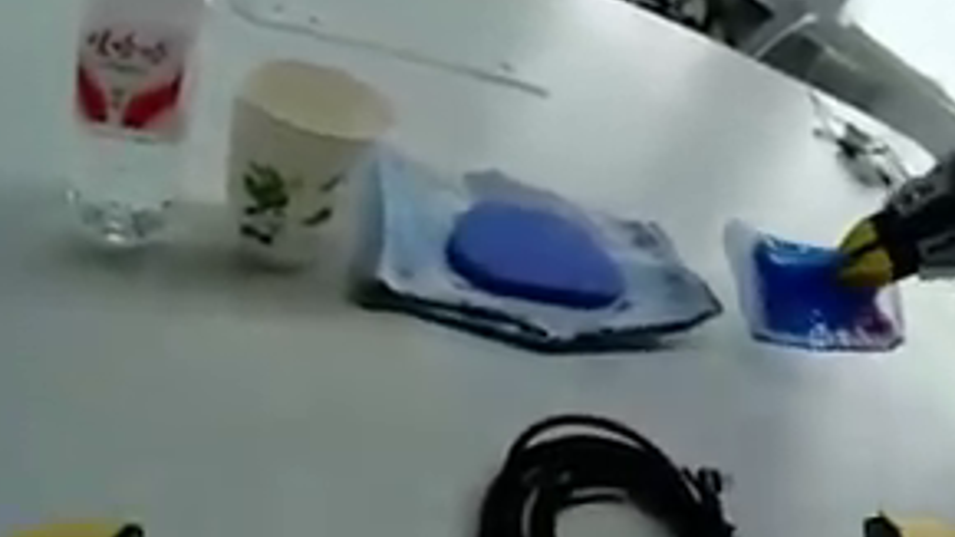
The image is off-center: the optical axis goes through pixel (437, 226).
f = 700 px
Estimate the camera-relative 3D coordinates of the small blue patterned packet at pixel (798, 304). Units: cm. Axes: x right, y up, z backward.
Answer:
(20.9, -4.5, -42.9)
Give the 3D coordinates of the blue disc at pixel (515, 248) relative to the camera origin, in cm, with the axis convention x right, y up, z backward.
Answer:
(1.8, -0.7, -39.1)
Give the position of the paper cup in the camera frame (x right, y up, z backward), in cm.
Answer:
(-7.4, 4.7, -28.4)
